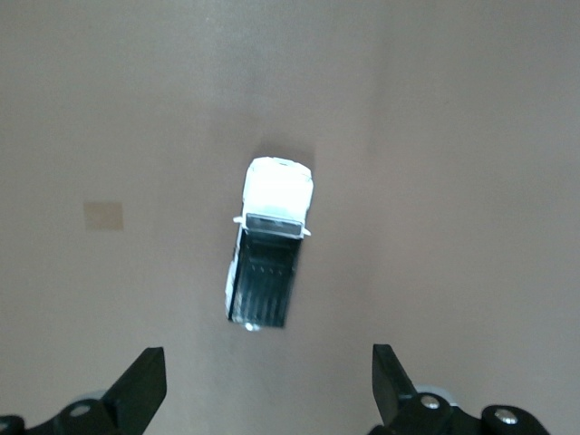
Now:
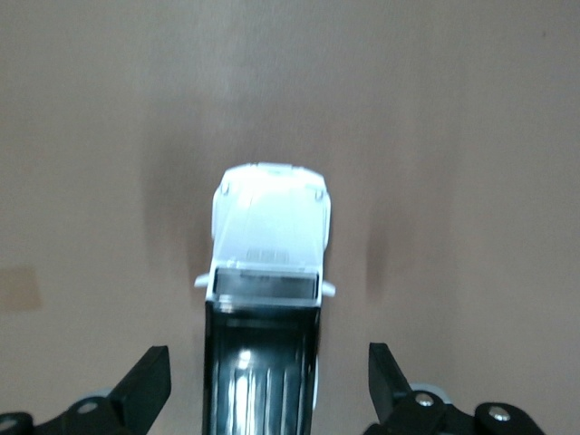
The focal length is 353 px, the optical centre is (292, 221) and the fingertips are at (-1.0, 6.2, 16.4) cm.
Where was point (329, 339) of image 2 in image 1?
[304, 258]
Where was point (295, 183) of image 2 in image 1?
[295, 171]
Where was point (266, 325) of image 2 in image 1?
[273, 244]
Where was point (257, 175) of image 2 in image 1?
[273, 164]
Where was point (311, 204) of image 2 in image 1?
[303, 185]
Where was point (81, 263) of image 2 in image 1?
[153, 203]
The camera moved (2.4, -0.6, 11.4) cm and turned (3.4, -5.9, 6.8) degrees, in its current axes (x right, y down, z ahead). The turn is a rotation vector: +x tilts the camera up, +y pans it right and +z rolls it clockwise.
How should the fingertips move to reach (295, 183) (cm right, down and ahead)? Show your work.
Same point in image 1: (295, 171)
Lens distortion: small
Corrected for the turn = (295, 171) rotated by (-3.4, 5.9, -6.8) degrees = (327, 190)
Parallax in x = 327 - 295 = 32 px
Pixels from centre = 327 - 292 = 35 px
Depth = (focal length × move right - pixels from centre × move ahead) / parallax = (353 × 2.4 - 35 × 11.4) / 32 = (847.2 - 399) / 32 = 448.2 / 32 = 14.0 cm
Right of the camera = (x - centre x) × depth / focal length = (295 - 292) × 14.0 / 353 = 0.1 cm
Down from the camera = (y - centre y) × depth / focal length = (183 - 221) × 14.0 / 353 = -1.5 cm
Offset = (right, down, depth) - fingertips = (0.1, -1.5, 14.0) - (-1.0, 6.2, 16.4) = (1.1, -7.7, -2.4) cm
If I closed now, would that point be between the fingertips? no
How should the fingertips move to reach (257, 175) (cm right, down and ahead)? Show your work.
Same point in image 1: (273, 164)
Lens distortion: small
Corrected for the turn = (273, 164) rotated by (-3.4, 5.9, -6.8) degrees = (304, 186)
Parallax in x = 304 - 257 = 47 px
Pixels from centre = 304 - 292 = 12 px
Depth = (focal length × move right - pixels from centre × move ahead) / parallax = (353 × 2.4 - 12 × 11.4) / 47 = (847.2 - 136.8) / 47 = 710.4 / 47 = 15.1 cm
Right of the camera = (x - centre x) × depth / focal length = (257 - 292) × 15.1 / 353 = -1.5 cm
Down from the camera = (y - centre y) × depth / focal length = (175 - 221) × 15.1 / 353 = -2.0 cm
Offset = (right, down, depth) - fingertips = (-1.5, -2.0, 15.1) - (-1.0, 6.2, 16.4) = (-0.5, -8.2, -1.3) cm
If I closed now, would that point be between the fingertips? no
